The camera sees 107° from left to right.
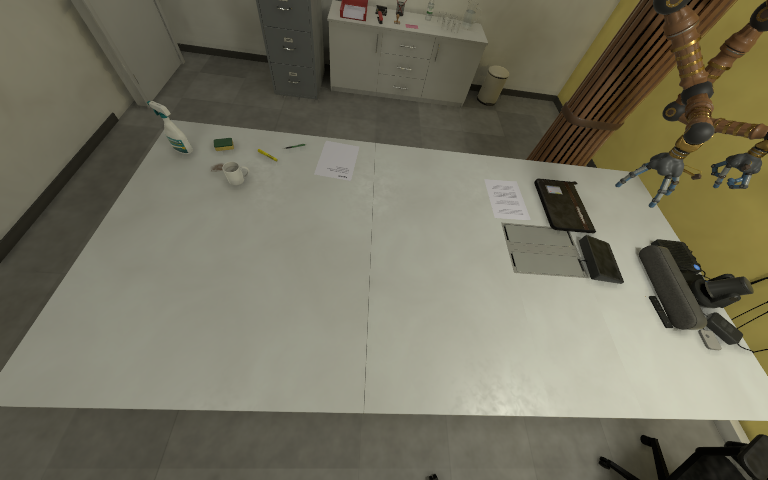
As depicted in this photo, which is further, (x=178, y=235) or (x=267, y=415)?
(x=267, y=415)

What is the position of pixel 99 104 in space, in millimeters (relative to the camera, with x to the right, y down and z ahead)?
(-2453, -1168, 2472)

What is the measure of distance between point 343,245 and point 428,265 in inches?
16.60

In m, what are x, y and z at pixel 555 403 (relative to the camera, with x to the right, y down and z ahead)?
(0.672, 0.640, 1.123)

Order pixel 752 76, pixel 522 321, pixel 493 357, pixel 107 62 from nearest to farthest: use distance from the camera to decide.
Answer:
pixel 493 357, pixel 522 321, pixel 752 76, pixel 107 62

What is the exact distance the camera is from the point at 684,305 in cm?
133.9

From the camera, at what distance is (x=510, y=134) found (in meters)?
3.34

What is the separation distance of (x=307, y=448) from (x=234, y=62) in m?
3.98

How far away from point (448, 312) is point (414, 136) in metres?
2.32

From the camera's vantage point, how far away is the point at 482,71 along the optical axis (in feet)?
11.68

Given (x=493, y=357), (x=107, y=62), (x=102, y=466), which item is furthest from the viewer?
(x=107, y=62)

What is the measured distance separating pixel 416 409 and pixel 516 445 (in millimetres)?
1076

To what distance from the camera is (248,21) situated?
3147mm

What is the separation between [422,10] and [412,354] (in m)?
3.47

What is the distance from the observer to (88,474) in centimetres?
138.7

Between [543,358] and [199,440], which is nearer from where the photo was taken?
[543,358]

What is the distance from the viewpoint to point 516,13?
10.022 feet

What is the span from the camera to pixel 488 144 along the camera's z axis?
10.437 ft

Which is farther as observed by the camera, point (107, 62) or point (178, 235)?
point (107, 62)

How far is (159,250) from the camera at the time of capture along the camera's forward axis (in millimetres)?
1253

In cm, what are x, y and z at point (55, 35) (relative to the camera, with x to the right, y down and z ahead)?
(-238.8, -148.7, 208.5)

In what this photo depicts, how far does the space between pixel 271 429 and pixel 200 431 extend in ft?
1.20

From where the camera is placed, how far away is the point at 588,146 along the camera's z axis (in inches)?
76.72
